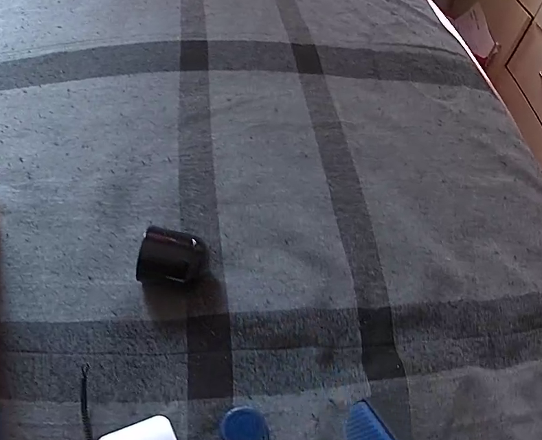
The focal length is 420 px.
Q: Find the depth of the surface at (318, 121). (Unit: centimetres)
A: 37.3
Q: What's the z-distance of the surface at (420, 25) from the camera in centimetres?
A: 49.6
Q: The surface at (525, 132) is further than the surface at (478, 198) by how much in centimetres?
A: 68.3
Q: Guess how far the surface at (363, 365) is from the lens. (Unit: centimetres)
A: 25.9
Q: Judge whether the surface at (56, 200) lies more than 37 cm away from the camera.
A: Nope.
